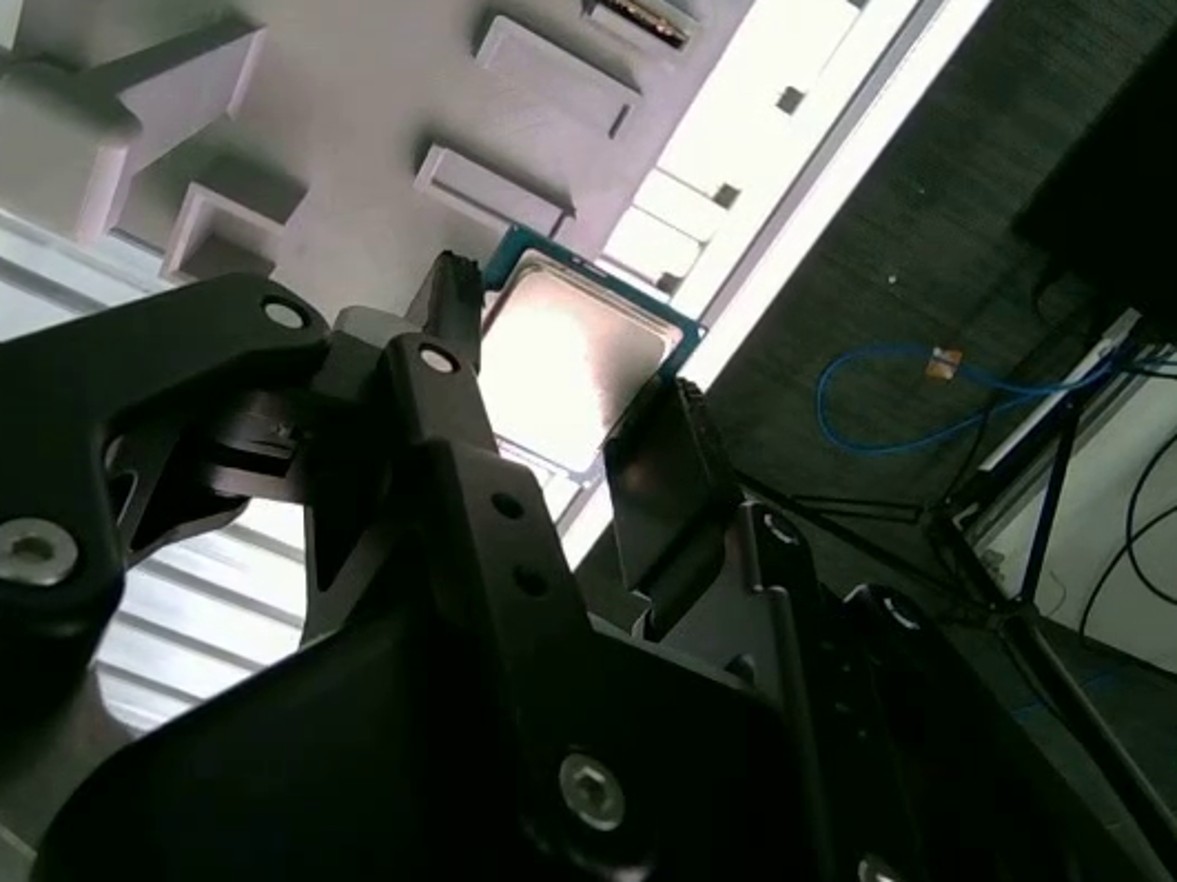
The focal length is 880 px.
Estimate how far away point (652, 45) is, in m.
0.295
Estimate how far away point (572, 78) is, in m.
0.296
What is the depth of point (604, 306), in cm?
15.5
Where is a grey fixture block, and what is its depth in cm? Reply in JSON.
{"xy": [595, 100], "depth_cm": 30.0}
